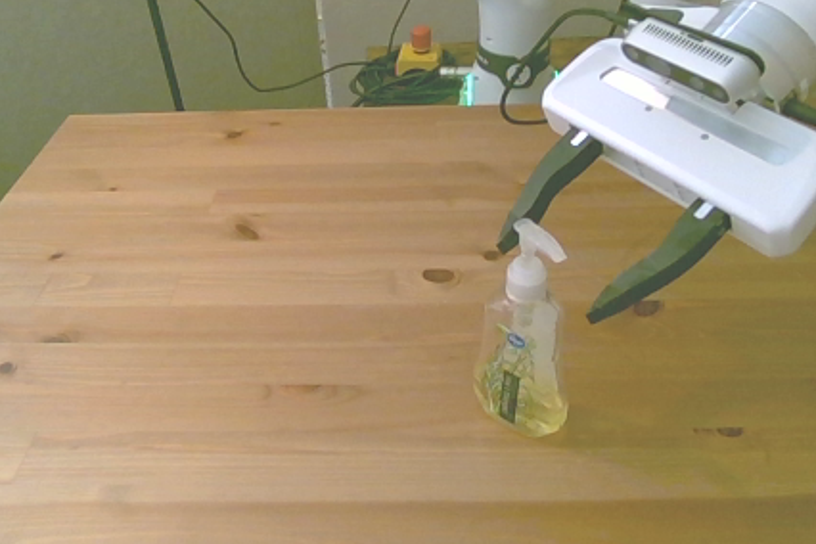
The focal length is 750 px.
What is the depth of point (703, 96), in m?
0.490
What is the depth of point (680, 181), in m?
0.467
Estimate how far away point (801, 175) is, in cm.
43.4
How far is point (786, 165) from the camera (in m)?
0.441
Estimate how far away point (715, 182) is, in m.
0.453
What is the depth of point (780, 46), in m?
0.471
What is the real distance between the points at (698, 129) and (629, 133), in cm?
4.3
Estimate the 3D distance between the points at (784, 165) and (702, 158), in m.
0.046
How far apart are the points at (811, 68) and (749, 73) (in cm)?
4.4
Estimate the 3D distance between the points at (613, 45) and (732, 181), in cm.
14.0
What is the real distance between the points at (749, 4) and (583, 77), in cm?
11.8
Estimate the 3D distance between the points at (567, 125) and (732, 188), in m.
0.130
